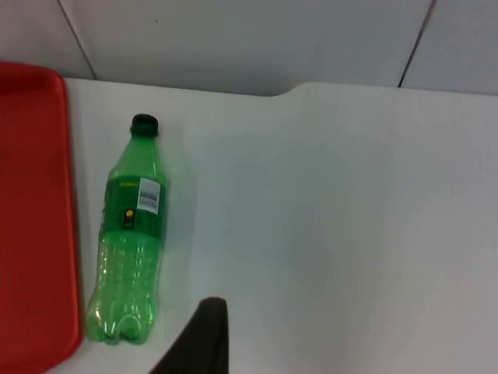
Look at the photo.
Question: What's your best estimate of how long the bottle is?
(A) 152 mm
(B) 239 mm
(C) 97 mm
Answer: (B)

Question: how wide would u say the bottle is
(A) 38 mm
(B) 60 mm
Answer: (B)

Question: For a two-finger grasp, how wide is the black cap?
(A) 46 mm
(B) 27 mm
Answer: (B)

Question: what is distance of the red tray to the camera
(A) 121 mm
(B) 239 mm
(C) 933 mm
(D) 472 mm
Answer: (D)

